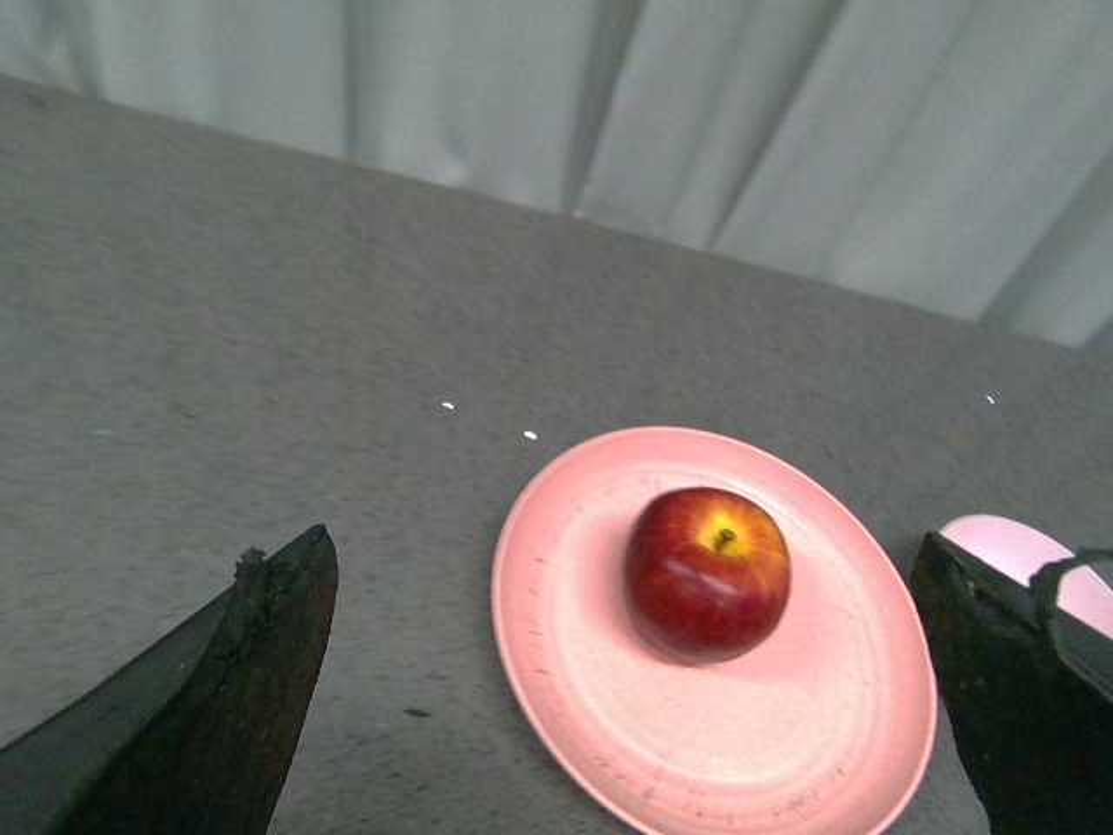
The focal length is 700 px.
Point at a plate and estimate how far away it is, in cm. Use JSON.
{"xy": [806, 734], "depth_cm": 33.3}
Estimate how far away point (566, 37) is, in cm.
50.3
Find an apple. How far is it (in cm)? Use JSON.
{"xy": [705, 569], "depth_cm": 29.8}
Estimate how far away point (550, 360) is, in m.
0.48
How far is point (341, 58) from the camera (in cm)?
53.3
